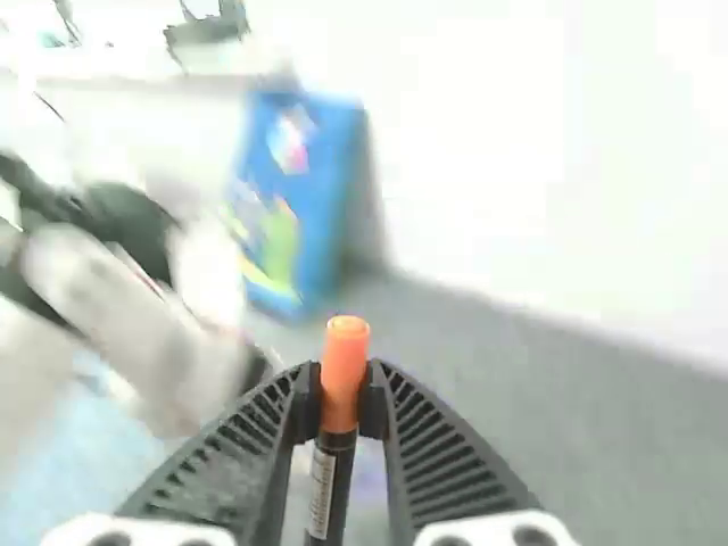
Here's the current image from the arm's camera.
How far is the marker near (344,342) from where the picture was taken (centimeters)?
About 12.1 cm from the camera.

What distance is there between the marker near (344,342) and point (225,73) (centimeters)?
It's about 67.2 cm.

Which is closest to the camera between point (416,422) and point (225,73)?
Pretty sure it's point (416,422).

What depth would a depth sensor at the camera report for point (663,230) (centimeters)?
46.5 cm, roughly.

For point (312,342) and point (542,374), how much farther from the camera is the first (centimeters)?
7.4 cm.

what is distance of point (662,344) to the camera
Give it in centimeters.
Depth: 48.5 cm.

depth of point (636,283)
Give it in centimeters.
Roughly 50.6 cm.

